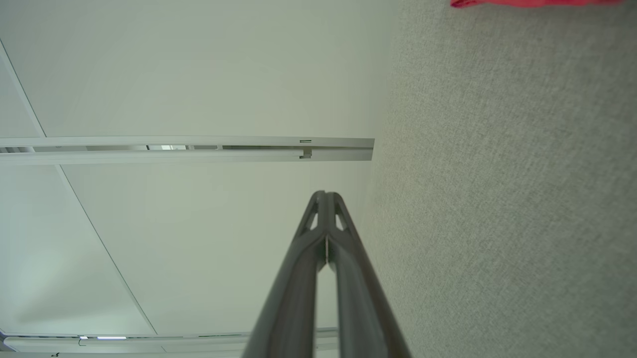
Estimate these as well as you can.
How far does the surface at [84, 337] lie from the point of view of this shot? A rough figure will do.
Depth: 85 cm.
Given the surface at [192, 340] and the surface at [207, 142], return the one closer to the camera.
That would be the surface at [207, 142].
what depth is the surface at [320, 84] at
A rough figure will do.
Around 49 cm.
What distance separates the surface at [121, 60] from the camera? A rough figure will do.
Somewhere near 44 cm.
